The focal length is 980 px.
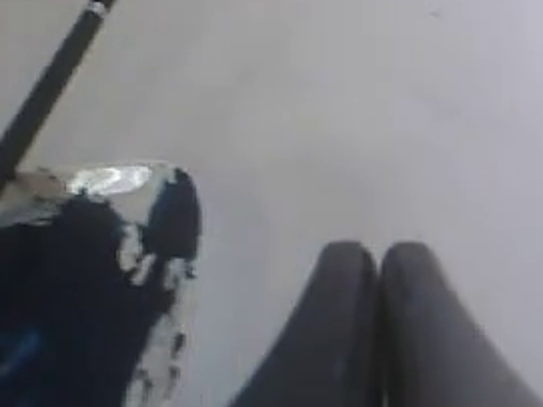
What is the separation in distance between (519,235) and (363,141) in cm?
7.8

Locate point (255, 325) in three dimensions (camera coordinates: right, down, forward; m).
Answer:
(-0.005, 0.038, 0.327)

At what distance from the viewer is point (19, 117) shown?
390 millimetres

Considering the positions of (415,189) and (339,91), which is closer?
(415,189)

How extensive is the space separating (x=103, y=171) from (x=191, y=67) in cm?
8.8

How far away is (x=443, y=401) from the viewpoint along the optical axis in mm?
84

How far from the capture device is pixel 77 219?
36.7 cm

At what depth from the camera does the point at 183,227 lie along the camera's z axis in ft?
1.102

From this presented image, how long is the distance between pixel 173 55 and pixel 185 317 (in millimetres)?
174

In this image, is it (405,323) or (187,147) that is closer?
(405,323)

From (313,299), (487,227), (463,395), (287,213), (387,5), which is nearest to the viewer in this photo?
(463,395)

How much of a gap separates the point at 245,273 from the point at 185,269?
0.091 feet

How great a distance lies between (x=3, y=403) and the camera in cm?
32.6

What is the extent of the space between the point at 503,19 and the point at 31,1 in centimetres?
25.3

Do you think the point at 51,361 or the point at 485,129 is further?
the point at 485,129

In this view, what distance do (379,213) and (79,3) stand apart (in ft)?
0.770

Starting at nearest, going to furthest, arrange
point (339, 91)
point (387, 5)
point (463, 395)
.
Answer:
point (463, 395) < point (339, 91) < point (387, 5)

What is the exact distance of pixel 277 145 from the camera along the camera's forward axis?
0.385 metres

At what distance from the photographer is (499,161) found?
0.345 metres

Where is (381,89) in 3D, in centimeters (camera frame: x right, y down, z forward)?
(4.4, -4.5, 39.1)

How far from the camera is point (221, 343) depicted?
326mm

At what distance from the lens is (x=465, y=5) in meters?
0.414

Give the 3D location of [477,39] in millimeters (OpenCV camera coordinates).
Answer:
(84, -67, 395)
